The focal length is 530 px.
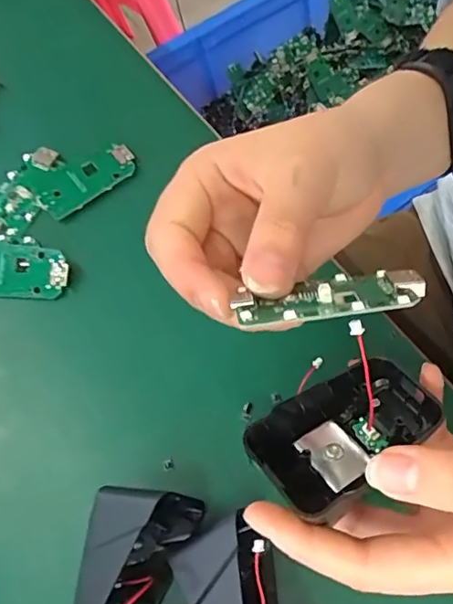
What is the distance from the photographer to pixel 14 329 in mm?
344

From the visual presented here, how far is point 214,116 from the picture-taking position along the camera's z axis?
34.61 inches

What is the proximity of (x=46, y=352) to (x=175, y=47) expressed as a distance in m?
0.57

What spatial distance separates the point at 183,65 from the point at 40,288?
551 millimetres

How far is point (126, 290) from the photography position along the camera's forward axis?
1.163 ft

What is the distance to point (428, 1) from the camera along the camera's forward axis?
799 millimetres

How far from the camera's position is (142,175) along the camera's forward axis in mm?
379

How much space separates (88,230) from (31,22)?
20.8 cm

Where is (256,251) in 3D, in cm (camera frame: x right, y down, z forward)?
(1.3, -1.6, 18.1)

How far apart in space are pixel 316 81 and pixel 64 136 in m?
0.45

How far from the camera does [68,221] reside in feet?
1.20

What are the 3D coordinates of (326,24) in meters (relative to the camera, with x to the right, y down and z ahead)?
(0.171, -0.438, 0.849)

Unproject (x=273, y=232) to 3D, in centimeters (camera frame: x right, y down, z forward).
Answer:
(1.9, -2.3, 18.4)

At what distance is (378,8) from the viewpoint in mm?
824

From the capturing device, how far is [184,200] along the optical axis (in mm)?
204

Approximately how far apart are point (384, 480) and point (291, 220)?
0.306ft

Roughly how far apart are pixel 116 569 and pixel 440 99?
0.28 m

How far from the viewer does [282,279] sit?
177 millimetres
